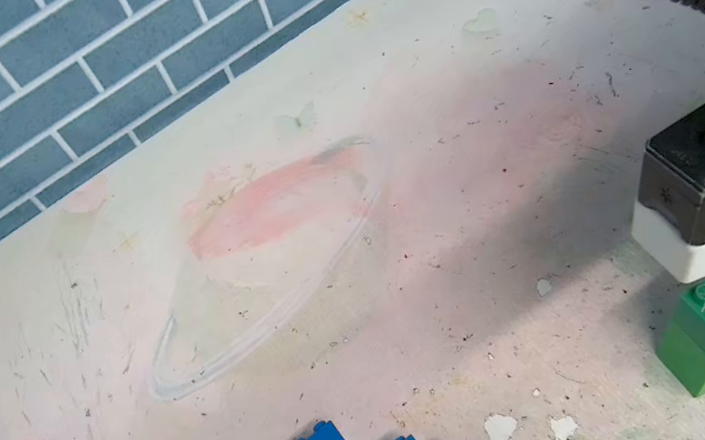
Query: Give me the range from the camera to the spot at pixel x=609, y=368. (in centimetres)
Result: 31.1
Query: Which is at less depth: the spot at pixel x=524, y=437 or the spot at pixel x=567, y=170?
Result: spot at pixel x=524, y=437
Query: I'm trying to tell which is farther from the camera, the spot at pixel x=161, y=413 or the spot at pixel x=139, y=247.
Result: spot at pixel x=139, y=247
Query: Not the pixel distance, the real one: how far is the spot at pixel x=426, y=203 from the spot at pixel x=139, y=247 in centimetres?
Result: 26.0
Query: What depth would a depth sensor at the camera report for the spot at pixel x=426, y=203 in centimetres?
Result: 42.6
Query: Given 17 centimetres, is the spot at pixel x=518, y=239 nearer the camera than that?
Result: nope
